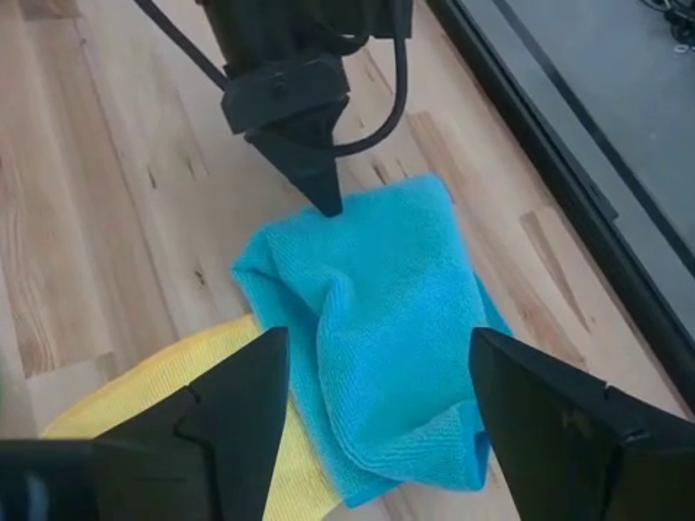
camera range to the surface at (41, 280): 26 cm
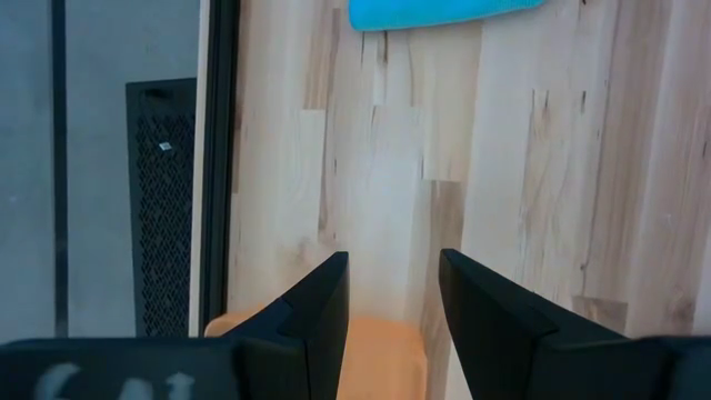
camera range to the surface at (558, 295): 29 cm
